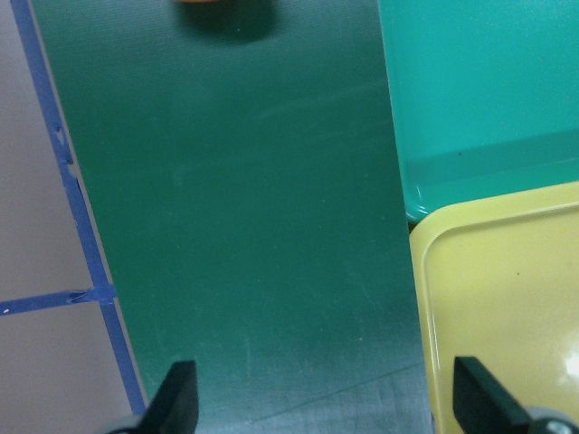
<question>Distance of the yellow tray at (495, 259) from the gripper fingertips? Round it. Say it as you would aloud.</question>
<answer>Eighteen centimetres.</answer>
